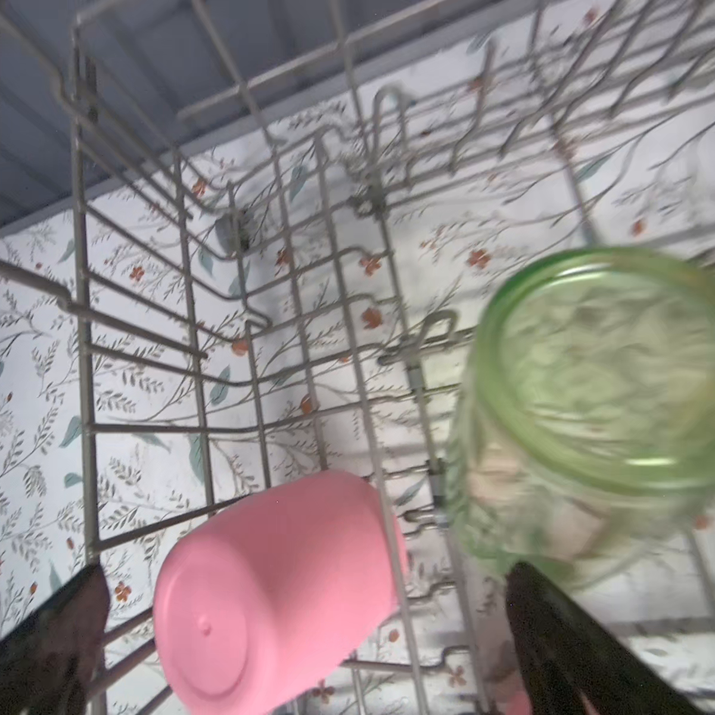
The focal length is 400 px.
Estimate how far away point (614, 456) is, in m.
0.085
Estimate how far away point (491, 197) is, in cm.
27.8
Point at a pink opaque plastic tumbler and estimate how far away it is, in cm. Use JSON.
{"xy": [276, 582], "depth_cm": 13.7}
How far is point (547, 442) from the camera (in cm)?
9.1
